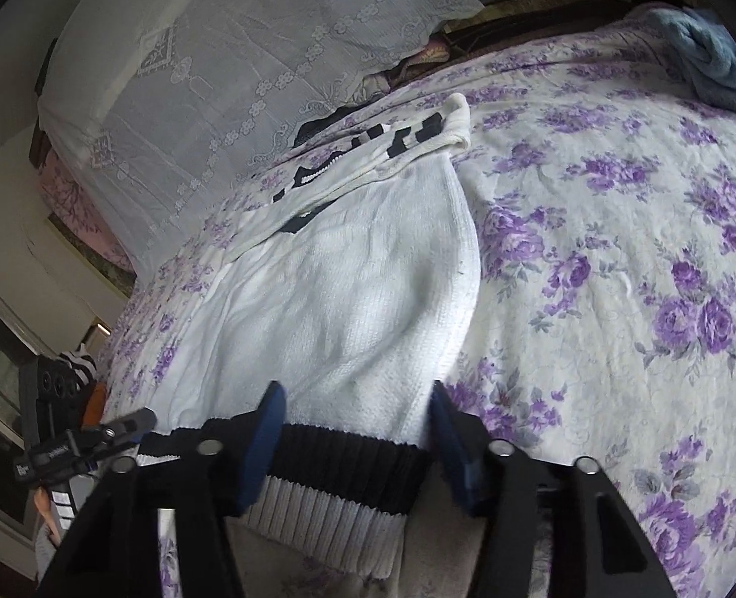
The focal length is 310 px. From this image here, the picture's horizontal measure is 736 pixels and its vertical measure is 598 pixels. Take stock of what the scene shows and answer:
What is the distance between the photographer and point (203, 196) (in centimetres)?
87.1

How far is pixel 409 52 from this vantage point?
1.676 ft

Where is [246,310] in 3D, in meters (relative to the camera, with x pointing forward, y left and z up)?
(0.257, 0.107, -0.009)

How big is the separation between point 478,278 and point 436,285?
0.022 metres

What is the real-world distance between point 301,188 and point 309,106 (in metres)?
0.437

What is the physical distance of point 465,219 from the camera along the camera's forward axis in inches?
6.92

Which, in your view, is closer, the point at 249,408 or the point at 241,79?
the point at 249,408

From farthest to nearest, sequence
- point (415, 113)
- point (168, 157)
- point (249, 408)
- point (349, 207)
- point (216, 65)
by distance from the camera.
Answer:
1. point (168, 157)
2. point (216, 65)
3. point (415, 113)
4. point (349, 207)
5. point (249, 408)

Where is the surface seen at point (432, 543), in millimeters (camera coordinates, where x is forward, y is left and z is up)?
(78, -22, -81)

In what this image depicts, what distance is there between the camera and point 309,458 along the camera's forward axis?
4.29 inches

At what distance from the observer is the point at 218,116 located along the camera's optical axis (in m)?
0.687

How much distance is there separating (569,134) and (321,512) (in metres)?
0.282

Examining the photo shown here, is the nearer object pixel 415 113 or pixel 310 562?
pixel 310 562

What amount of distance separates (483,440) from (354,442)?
48 millimetres

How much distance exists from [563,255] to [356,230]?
0.155 meters

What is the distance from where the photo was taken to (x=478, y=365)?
0.382 feet

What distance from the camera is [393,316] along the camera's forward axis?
0.480 ft

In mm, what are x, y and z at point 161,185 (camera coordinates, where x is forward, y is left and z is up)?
(826, 696, 393)

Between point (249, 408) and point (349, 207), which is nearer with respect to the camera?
point (249, 408)

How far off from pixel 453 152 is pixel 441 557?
0.955 ft

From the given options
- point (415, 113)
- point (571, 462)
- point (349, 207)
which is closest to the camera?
point (571, 462)

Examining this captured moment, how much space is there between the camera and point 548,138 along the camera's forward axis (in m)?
0.188

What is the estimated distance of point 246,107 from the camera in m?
0.674
